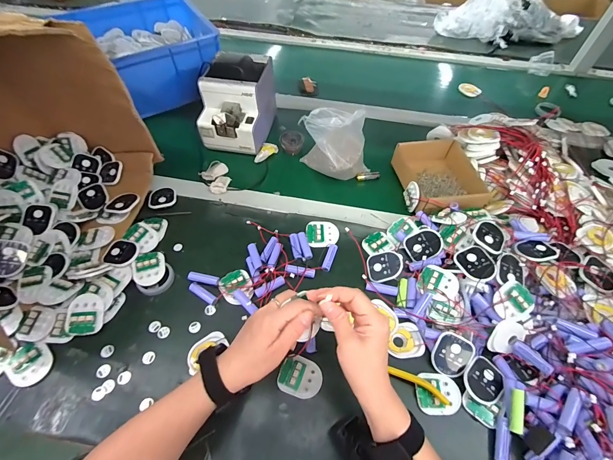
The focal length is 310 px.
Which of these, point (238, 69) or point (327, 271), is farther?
point (238, 69)

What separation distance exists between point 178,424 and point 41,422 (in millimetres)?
199

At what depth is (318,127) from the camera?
56.0cm

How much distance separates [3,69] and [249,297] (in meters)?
0.55

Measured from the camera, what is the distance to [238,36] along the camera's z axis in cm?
99.6

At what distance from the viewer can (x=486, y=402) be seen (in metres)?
0.41

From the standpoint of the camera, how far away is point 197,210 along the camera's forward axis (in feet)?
1.95

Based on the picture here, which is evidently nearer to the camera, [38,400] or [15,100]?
[38,400]

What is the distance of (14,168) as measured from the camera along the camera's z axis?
0.57 meters

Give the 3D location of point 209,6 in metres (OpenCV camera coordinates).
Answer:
(-0.386, -0.891, 1.247)

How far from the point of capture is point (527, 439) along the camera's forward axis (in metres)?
0.38

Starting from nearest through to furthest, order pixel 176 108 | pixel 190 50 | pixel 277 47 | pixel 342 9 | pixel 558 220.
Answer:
pixel 558 220
pixel 190 50
pixel 176 108
pixel 277 47
pixel 342 9

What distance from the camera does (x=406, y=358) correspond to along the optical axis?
44.6 centimetres

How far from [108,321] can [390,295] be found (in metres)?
0.43

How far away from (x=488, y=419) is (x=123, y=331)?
516mm

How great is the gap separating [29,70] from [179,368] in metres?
0.58

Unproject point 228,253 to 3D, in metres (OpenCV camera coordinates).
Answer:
(-0.134, 0.041, 0.535)

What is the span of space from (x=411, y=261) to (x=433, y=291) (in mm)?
65

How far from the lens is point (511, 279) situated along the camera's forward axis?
466 mm

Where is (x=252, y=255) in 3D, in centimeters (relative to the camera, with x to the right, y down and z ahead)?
(-9.0, 4.3, 52.1)

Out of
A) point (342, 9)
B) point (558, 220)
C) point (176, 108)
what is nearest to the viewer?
point (558, 220)

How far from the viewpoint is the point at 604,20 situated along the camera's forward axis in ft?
2.63

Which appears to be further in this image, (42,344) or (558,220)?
(558,220)
